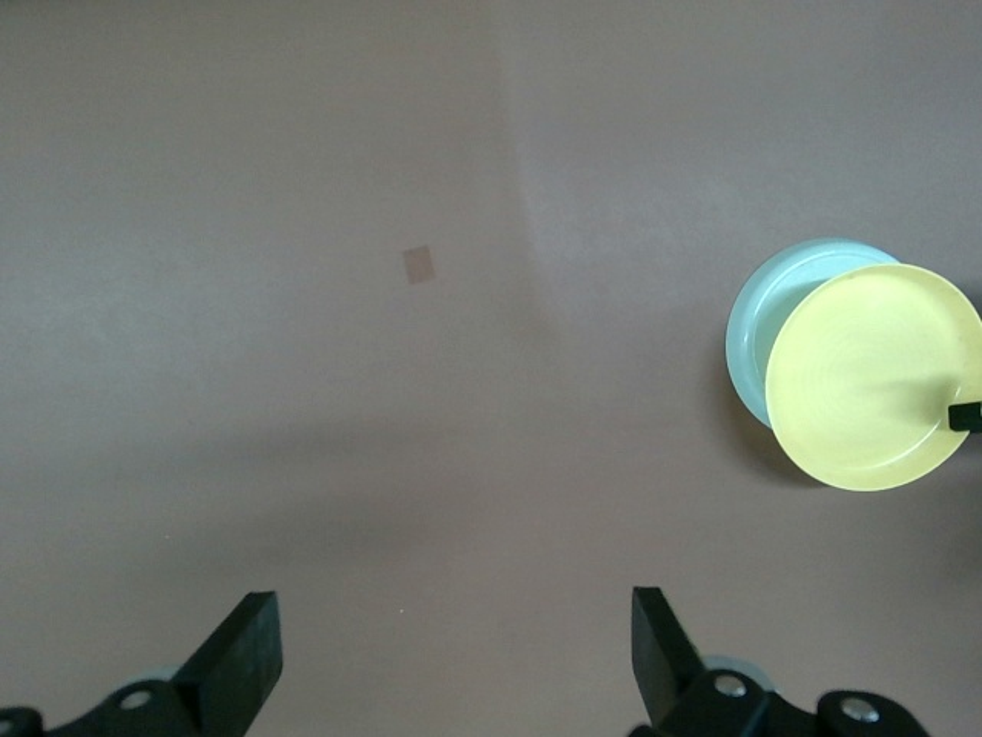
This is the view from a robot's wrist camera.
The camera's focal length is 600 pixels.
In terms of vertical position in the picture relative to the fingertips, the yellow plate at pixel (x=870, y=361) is further up.
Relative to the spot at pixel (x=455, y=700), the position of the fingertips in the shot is higher.
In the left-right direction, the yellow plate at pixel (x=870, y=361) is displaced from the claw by 305 mm to the right.
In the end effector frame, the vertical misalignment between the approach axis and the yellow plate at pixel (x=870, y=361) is 46 mm up.
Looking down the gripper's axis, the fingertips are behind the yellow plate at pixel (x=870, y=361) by 306 mm.
